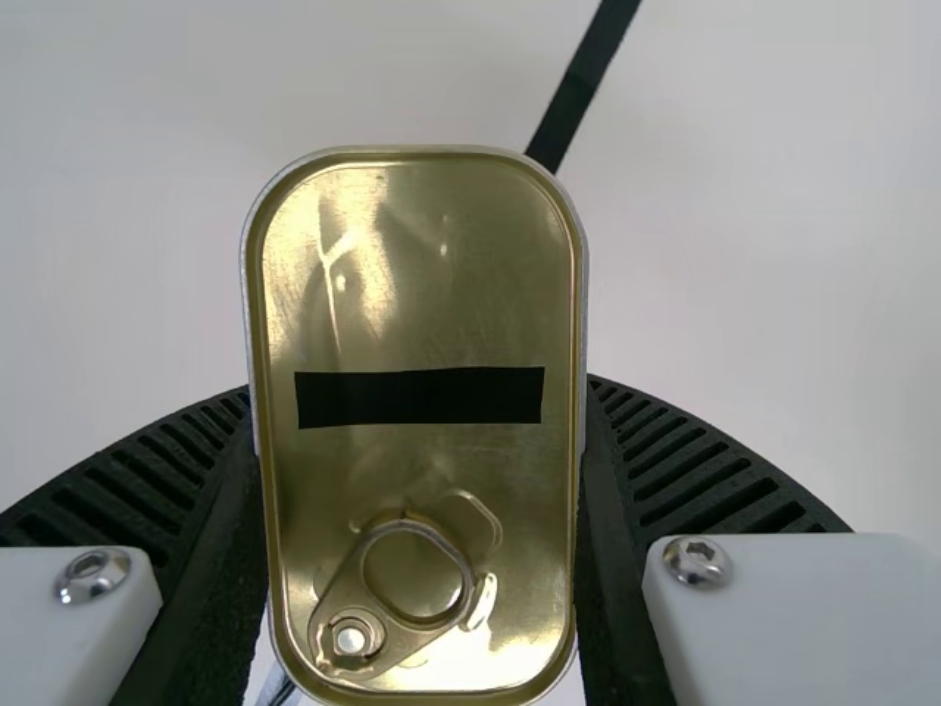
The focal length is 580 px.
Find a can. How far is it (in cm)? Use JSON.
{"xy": [413, 275], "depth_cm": 9.0}
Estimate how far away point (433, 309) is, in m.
0.090
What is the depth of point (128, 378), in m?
0.261
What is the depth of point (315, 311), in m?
0.090
